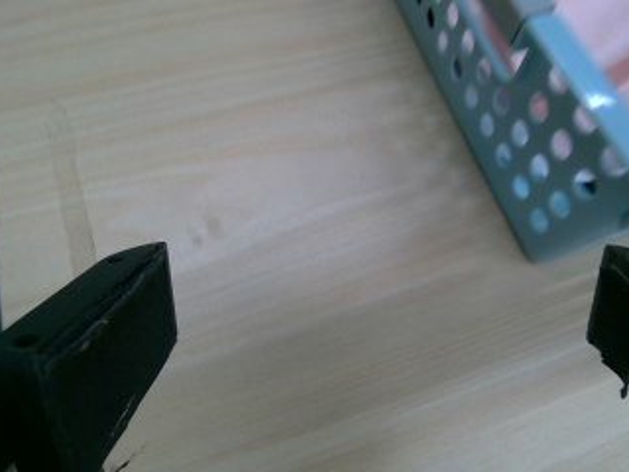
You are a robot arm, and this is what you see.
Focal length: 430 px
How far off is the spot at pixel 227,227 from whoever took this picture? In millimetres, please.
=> Maybe 183 mm.
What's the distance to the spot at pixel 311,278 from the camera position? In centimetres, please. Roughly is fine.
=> I'd say 18 cm.
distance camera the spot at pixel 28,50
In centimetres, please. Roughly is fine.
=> The depth is 21 cm.
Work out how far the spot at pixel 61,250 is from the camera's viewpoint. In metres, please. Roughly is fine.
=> Approximately 0.18 m.
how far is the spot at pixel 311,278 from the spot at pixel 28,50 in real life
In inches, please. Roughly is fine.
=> approx 7 in
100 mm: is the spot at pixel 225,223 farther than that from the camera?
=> Yep
